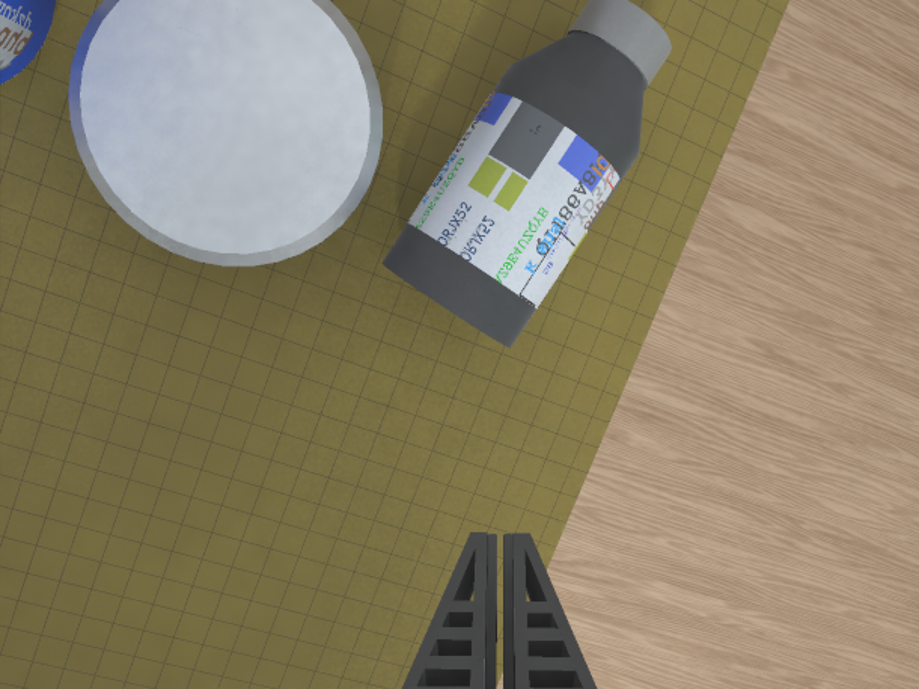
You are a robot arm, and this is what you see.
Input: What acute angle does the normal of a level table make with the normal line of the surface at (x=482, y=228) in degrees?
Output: Approx. 20 deg
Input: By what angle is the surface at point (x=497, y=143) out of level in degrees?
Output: Approx. 44 deg
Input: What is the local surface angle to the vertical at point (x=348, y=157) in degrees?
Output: Approx. 90 deg
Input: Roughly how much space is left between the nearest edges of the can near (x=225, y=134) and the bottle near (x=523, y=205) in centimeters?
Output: Approx. 1.6cm
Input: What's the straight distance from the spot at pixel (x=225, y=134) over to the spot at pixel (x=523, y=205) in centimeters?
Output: Approx. 8.6cm
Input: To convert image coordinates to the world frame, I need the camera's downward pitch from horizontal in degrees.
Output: Approx. 76 deg
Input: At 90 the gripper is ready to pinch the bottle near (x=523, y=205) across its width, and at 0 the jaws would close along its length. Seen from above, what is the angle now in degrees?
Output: Approx. 56 deg
